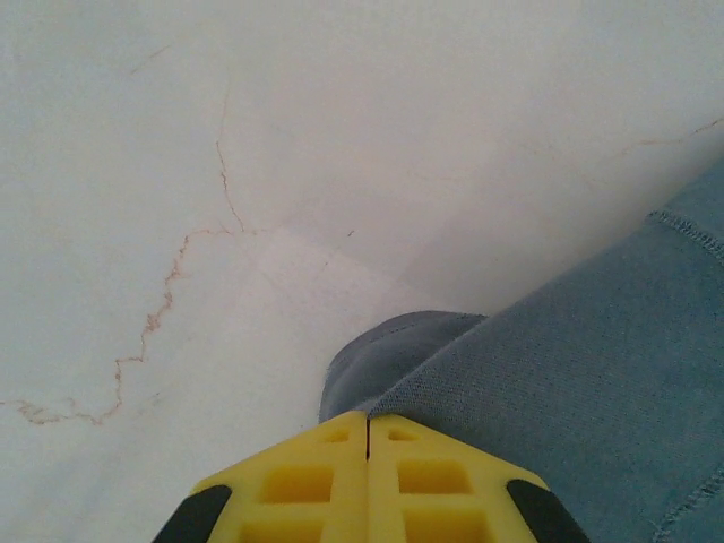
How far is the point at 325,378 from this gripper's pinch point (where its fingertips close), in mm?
92

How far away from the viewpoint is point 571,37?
9.05 inches

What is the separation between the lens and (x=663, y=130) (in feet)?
0.711

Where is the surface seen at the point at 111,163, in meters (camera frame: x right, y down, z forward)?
(-0.118, -0.050, 0.207)

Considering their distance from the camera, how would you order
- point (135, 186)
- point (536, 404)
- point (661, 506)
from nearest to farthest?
point (536, 404), point (661, 506), point (135, 186)

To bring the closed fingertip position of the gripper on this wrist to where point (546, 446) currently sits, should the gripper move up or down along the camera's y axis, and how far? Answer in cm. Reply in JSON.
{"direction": "down", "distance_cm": 2.0}

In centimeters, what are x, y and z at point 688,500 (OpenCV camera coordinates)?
(12.5, 8.8, 16.9)

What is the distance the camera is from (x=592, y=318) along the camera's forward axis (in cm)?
15.1

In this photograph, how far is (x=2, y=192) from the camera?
0.202 m

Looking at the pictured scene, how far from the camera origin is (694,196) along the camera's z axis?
0.190m

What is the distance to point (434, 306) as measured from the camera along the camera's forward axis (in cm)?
19.2

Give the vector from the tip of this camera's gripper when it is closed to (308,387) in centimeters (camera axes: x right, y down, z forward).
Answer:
(-2.4, 1.3, 8.9)

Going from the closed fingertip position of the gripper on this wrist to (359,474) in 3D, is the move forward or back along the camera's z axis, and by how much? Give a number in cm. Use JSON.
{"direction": "back", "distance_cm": 2.7}

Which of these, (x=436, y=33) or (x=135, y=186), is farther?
(x=436, y=33)

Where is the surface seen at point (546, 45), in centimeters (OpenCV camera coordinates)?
(9.5, -11.7, 22.8)

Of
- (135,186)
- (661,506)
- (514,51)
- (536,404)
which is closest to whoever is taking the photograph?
(536,404)

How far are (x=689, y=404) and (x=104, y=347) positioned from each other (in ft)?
0.754

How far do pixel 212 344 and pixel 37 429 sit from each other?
75 millimetres

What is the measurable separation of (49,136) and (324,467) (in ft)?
0.727

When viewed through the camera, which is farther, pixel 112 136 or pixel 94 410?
pixel 112 136

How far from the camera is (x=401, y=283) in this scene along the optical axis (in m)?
0.194

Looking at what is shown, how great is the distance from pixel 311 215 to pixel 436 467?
14.7 cm

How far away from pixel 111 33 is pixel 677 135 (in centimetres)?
28.9

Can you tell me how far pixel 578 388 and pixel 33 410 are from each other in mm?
207

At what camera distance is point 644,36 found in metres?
0.231

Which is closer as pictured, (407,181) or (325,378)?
(325,378)

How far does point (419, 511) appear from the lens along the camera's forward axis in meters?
0.059
